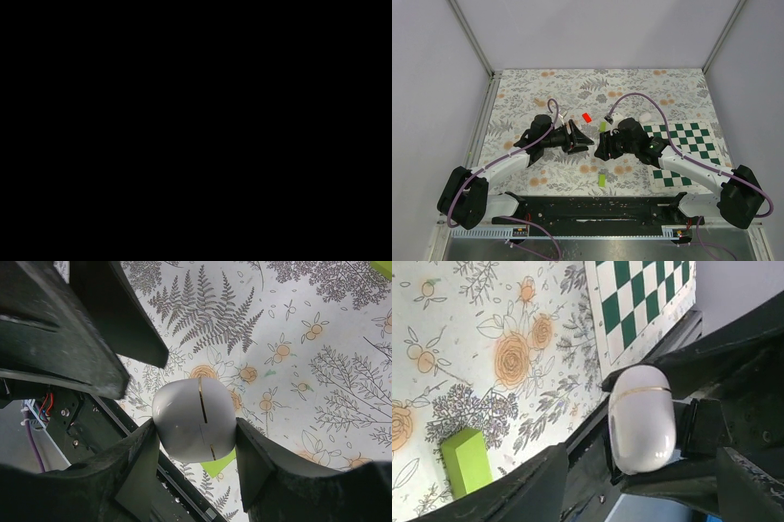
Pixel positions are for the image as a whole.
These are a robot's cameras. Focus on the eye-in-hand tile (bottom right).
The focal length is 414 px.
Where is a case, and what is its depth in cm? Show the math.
Position in the image: (641, 420)
Opposite edges: (634, 365), (648, 471)
Size in the image = sqrt((648 - 634)^2 + (471 - 365)^2) = 107 px
Physical size: about 4.4 cm
Distance = focal length * physical size / size in the image = 414 * 4.4 / 107 = 17.0 cm
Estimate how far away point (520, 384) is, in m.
0.327
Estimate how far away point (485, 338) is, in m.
0.284
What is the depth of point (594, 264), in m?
0.400
